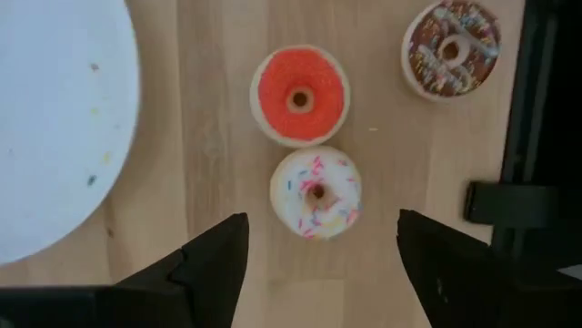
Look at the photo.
The end effector points straight at the black frame rail at (x=526, y=100) after shifting 4.8 in right and 1.4 in up.
To be level with the black frame rail at (x=526, y=100), the gripper must still advance 2.8 in.
